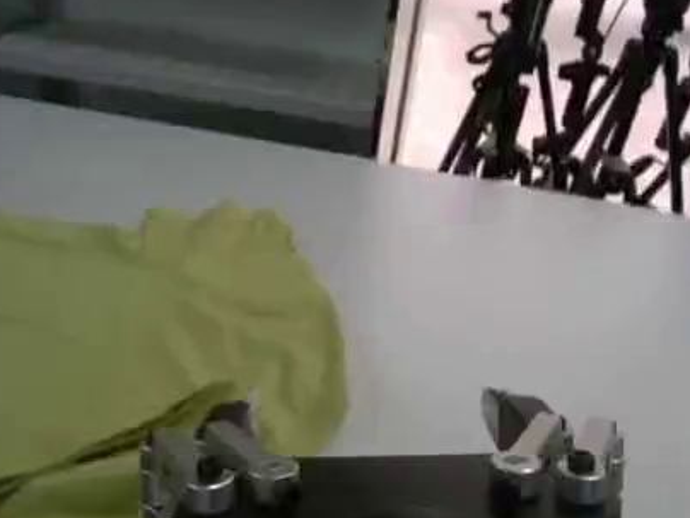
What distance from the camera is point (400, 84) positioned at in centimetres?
141.0

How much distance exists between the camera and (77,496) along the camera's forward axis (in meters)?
0.275

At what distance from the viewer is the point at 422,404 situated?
0.357m

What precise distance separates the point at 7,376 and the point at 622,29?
126.0 cm

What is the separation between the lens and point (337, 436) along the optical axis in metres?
0.327

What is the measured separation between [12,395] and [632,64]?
121.7cm

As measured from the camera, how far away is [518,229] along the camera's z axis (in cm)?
59.0

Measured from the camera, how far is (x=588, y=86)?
3.716 feet

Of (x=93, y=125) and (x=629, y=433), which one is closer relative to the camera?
(x=629, y=433)

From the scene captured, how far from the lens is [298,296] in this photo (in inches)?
17.45

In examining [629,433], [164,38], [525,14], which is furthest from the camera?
[164,38]

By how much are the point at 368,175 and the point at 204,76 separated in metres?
0.679

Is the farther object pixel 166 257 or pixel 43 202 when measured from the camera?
pixel 43 202

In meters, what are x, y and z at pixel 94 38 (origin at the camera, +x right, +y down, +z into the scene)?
(-0.593, -0.520, 1.382)

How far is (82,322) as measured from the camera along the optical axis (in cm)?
39.2

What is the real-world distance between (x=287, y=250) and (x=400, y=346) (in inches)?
5.82

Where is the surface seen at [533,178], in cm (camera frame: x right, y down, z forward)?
(40.8, -17.2, 121.9)

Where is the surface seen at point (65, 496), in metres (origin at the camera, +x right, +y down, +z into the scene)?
(-0.137, 0.116, 0.274)

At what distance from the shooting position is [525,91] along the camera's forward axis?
3.490ft

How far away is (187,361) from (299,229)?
0.204 metres

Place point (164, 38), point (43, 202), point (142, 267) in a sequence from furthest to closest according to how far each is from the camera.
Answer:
point (164, 38)
point (43, 202)
point (142, 267)

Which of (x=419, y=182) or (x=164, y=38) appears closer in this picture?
(x=419, y=182)

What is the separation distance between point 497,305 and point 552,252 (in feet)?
0.415
